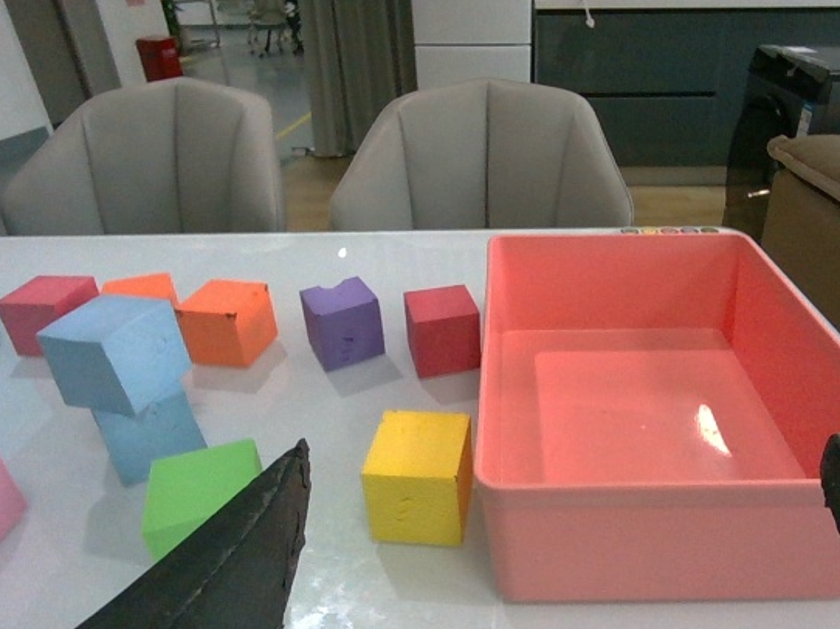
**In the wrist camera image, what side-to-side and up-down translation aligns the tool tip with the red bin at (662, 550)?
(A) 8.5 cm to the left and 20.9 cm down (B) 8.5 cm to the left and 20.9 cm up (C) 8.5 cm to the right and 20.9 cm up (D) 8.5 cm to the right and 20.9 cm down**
D

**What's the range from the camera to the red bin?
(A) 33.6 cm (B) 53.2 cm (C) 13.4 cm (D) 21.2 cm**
A

